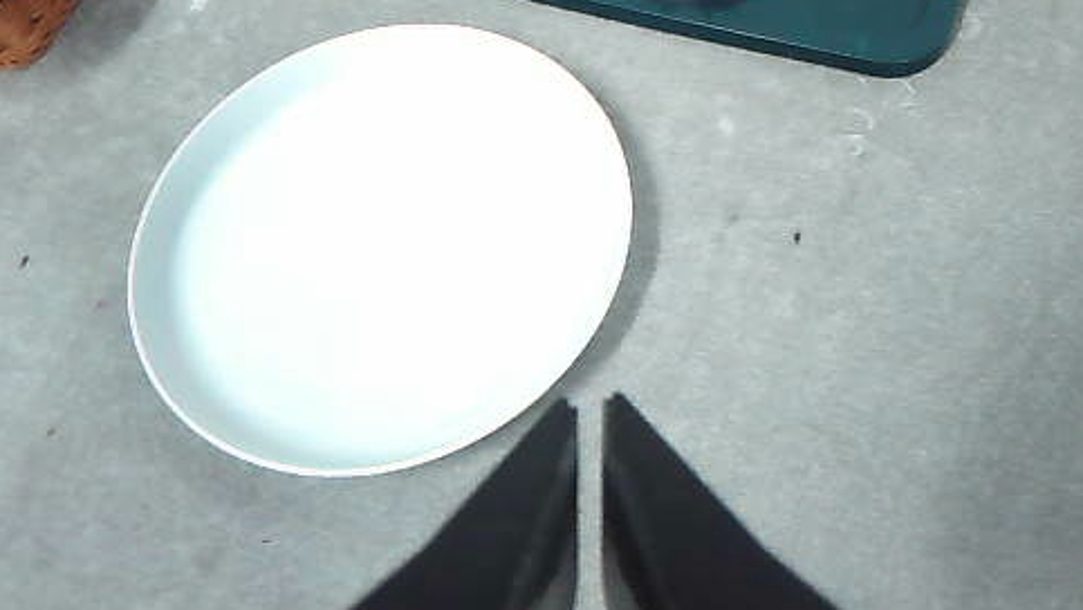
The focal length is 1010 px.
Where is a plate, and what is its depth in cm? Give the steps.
Location: (380, 252)
Endpoints: (146, 367), (615, 132)
Span in pixels = √((615 − 146)² + (367 − 132)²) = 525 px
Physical span ≈ 18.4 cm
Distance = focal length × physical span / span in pixels = 1010 × 18.4 / 525 = 35.4 cm
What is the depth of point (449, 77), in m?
0.414
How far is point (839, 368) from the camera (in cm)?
33.6
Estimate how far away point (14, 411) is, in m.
0.367
